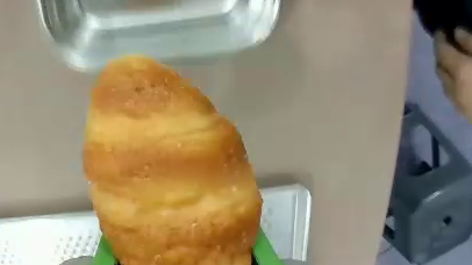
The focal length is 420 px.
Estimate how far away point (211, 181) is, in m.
0.105
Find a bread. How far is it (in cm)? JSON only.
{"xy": [174, 192], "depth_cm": 10.3}
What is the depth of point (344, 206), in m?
0.342
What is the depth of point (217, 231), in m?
0.104
